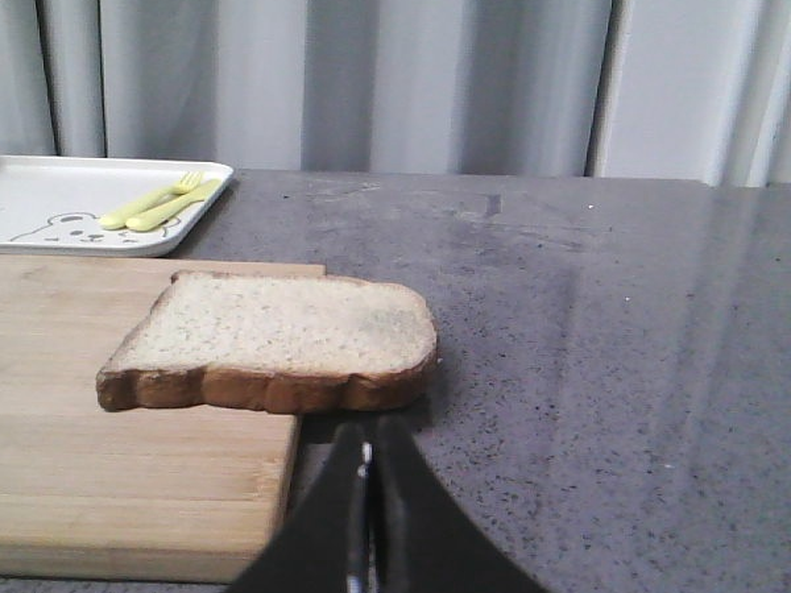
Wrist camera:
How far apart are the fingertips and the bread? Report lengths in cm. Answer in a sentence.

The separation between the fingertips and the bread measures 17.1 cm.

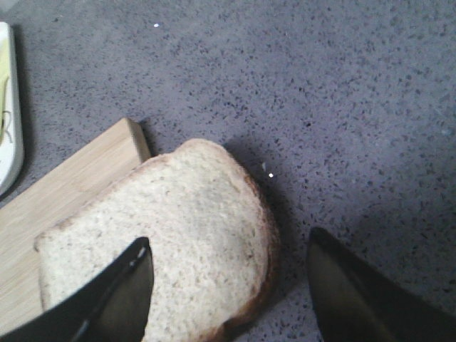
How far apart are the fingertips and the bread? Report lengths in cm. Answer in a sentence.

The separation between the fingertips and the bread measures 7.1 cm.

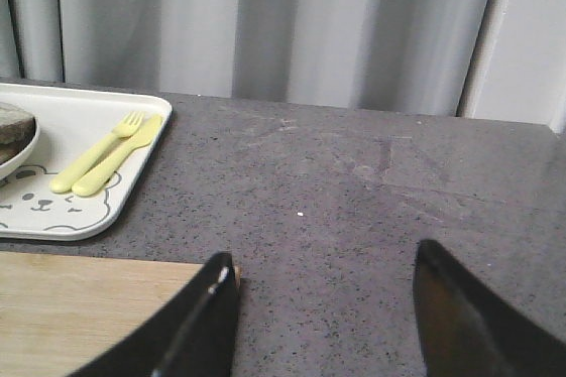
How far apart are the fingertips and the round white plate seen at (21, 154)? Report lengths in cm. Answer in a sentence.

The separation between the fingertips and the round white plate measures 44.2 cm.

